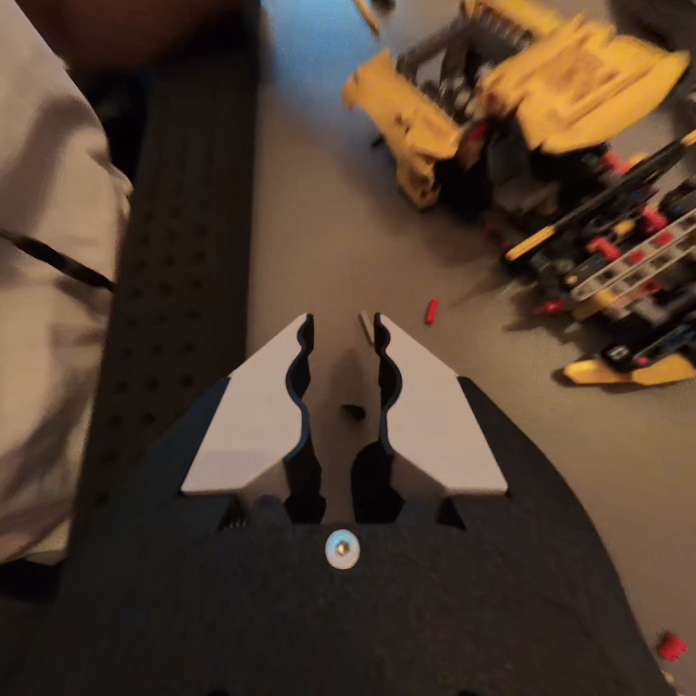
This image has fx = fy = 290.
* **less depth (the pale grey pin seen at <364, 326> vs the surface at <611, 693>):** surface at <611, 693>
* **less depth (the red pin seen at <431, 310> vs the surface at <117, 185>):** red pin seen at <431, 310>
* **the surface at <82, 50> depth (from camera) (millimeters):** 261
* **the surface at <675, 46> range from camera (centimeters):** 18.6
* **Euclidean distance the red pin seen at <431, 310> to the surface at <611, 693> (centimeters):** 15.8
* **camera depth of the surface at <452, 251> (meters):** 0.191
